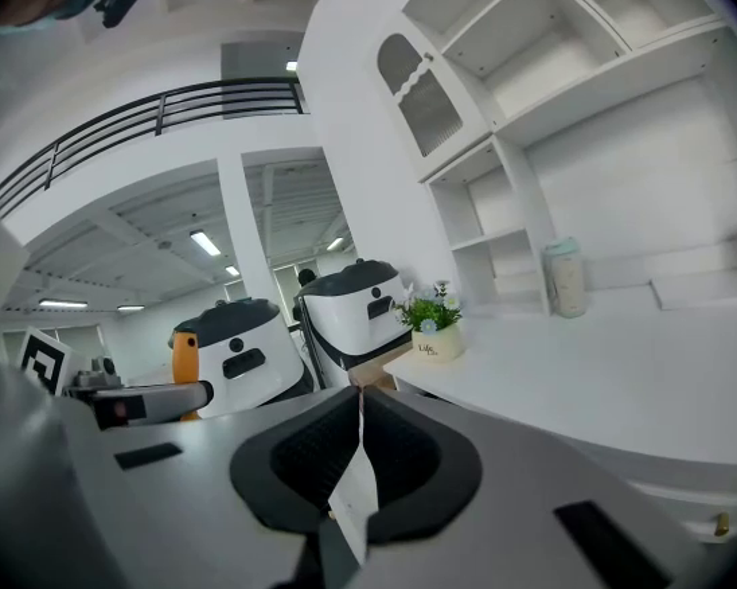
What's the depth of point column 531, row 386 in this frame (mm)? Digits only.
262
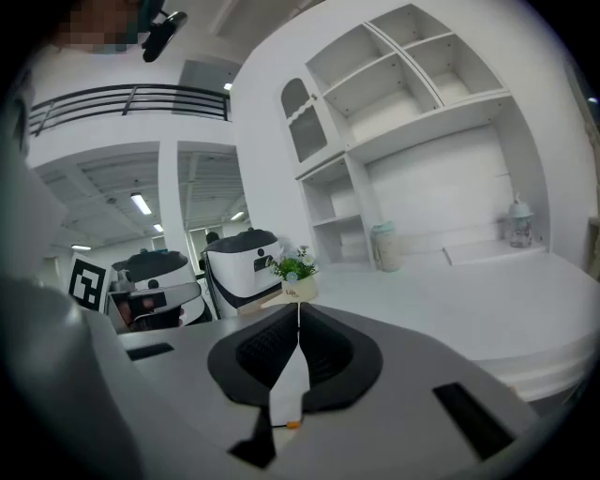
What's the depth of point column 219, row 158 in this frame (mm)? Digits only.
2146
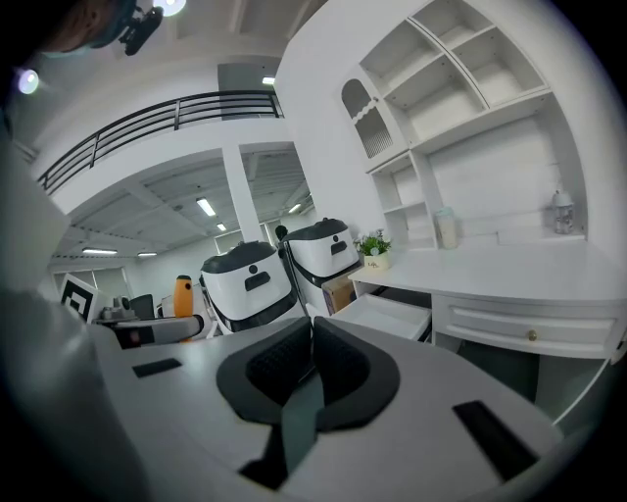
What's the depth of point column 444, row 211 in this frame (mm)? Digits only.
527
